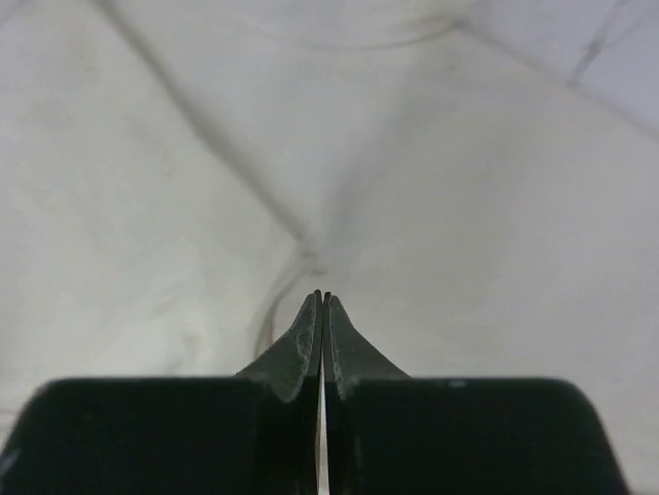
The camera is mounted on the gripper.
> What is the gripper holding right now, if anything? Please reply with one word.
Nothing
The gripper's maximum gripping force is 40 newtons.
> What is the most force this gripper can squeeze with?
40 newtons
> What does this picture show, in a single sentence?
It shows a dark two-fingered gripper in front of a blurry, creased, whitish surface.
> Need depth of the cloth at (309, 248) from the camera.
6.8 in.
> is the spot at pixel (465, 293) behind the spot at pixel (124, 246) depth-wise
Yes.
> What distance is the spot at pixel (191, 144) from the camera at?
6.0 in.
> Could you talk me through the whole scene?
A pale, whitish sheet-like surface with creases or folds fills most of the view, and it looks blurry. Two dark gripper fingers come in from the bottom, with their pointed tips close together. The top right corner has a slightly bluish or lavender tint with a few darker lines.
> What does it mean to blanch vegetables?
Boil them briefly, then cool them quickly
